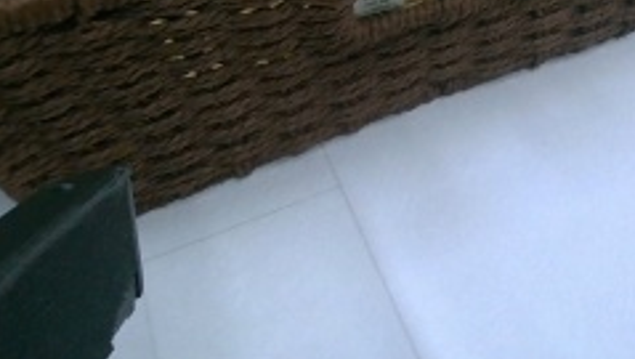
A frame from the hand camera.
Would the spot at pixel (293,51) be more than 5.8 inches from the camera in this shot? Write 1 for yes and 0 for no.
1
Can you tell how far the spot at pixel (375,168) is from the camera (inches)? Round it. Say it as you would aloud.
ten inches
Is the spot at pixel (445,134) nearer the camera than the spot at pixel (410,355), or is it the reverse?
the spot at pixel (410,355)
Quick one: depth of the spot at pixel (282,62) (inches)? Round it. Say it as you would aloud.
nine inches
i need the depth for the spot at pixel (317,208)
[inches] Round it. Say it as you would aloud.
ten inches
